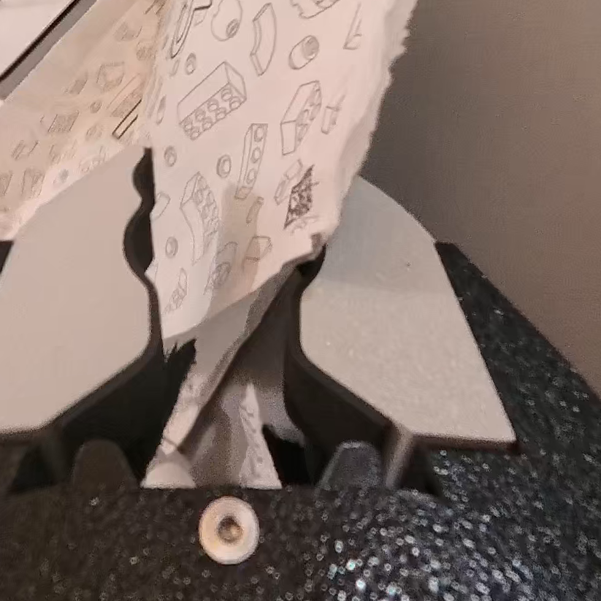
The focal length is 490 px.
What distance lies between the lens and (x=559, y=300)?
0.521 feet

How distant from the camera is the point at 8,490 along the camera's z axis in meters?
0.058

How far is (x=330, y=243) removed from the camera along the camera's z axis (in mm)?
95

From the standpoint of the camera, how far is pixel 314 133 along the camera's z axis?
0.270 ft

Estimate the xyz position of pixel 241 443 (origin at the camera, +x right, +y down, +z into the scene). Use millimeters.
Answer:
(-22, 46, 183)

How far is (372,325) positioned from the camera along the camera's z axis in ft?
0.270

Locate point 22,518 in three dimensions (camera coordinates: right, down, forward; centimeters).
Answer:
(-2.9, 2.1, 5.3)

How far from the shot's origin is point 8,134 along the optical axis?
0.237m

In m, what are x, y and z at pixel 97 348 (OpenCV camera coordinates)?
(-0.030, 0.006, 0.072)

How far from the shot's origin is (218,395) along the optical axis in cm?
18.9

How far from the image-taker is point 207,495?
57mm

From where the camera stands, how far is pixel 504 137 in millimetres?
172
